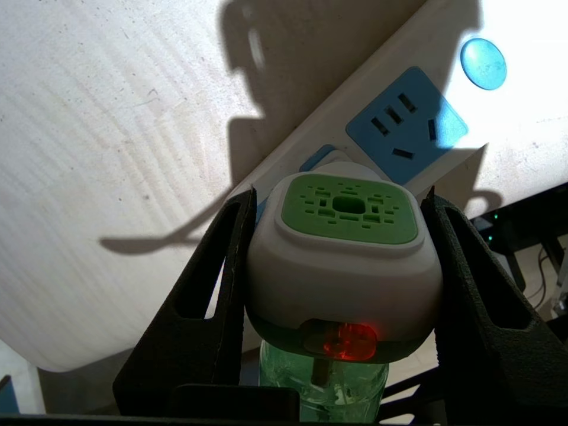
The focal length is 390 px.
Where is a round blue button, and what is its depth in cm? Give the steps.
Location: (483, 55)
Opposite edges: (470, 38), (496, 88)
Span in the image = sqrt((496 - 470)^2 + (88 - 38)^2) = 56 px
Real span ≈ 1.9 cm
Depth = focal length * real span / span in the image = 390 * 1.9 / 56 = 13.2 cm
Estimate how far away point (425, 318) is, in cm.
8.3
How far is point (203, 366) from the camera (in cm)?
6.5
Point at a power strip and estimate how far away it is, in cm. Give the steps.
Location: (422, 101)
Opposite edges: (374, 53), (468, 155)
Span in the image = sqrt((468 - 374)^2 + (155 - 53)^2) = 139 px
Real span ≈ 5.2 cm
Depth = focal length * real span / span in the image = 390 * 5.2 / 139 = 14.6 cm
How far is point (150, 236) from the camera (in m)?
0.217
